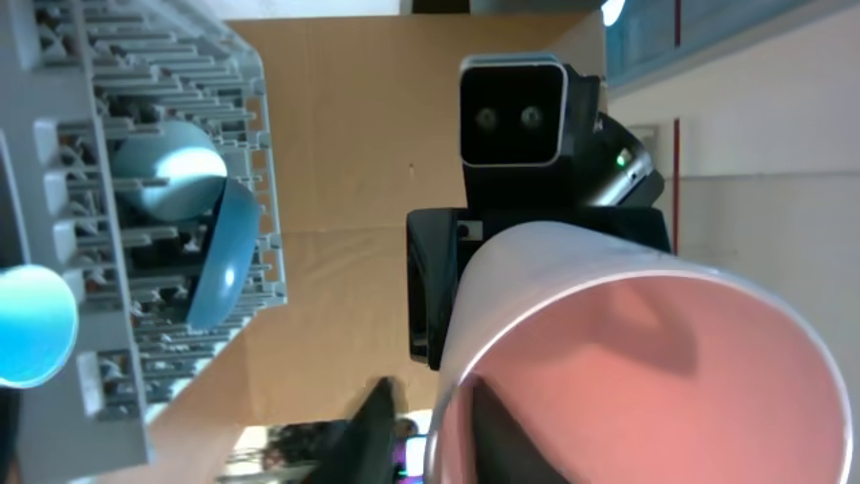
Between the light blue cup at (36, 297) and the pink cup at (659, 370), the end effector is closest to the pink cup.
